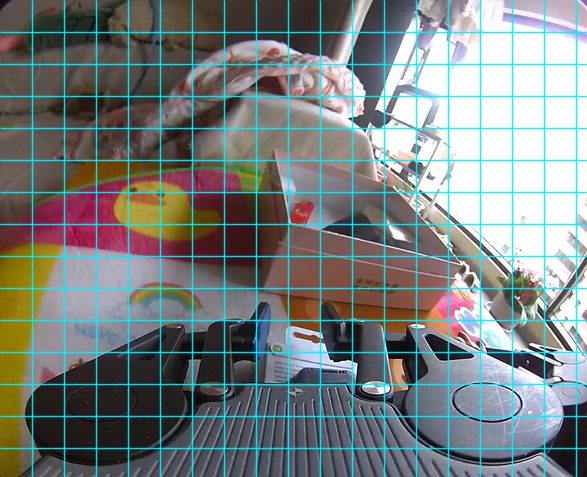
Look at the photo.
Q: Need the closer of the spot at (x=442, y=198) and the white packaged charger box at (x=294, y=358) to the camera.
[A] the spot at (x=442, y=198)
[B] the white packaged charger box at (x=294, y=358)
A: B
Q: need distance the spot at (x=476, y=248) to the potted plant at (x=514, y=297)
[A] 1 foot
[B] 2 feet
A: B
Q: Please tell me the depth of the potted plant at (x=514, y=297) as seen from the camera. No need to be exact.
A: 4 feet
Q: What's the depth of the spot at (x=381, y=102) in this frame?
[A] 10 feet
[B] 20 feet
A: A
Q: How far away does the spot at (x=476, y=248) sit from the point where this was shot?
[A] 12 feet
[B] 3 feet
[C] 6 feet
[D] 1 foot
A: C
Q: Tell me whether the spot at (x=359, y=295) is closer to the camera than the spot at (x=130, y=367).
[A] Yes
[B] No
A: B
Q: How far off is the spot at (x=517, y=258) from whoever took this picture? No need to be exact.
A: 4 feet
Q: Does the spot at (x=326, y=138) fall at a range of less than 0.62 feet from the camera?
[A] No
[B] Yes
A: A
